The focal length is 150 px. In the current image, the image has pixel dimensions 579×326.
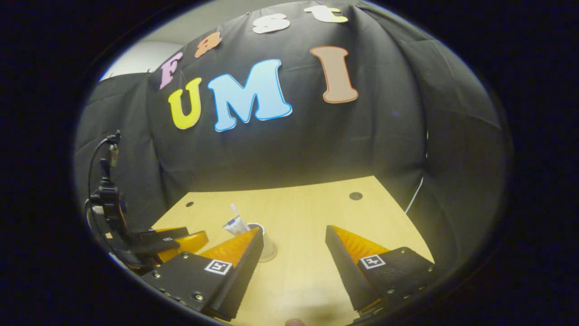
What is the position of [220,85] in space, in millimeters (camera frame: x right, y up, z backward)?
(-317, 503, -543)

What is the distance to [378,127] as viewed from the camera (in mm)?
491

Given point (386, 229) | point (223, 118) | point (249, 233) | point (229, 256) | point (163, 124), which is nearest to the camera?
point (229, 256)

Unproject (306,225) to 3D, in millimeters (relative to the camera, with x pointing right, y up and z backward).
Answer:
(66, -173, -449)

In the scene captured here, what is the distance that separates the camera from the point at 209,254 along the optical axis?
84 mm

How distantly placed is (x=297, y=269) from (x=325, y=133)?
53.2cm

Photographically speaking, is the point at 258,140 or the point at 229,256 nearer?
the point at 229,256

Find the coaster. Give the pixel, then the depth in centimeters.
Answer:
[270,258], 34.1 centimeters

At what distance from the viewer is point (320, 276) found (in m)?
0.263

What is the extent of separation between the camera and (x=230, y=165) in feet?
2.360

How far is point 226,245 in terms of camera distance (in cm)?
10.3

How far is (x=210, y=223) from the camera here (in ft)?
1.736

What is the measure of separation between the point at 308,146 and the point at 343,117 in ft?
0.640

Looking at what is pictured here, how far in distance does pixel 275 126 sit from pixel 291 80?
0.231 metres

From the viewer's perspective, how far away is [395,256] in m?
0.063

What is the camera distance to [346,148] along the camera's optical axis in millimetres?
567

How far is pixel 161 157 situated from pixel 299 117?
1053 millimetres

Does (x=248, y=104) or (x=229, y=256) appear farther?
(x=248, y=104)
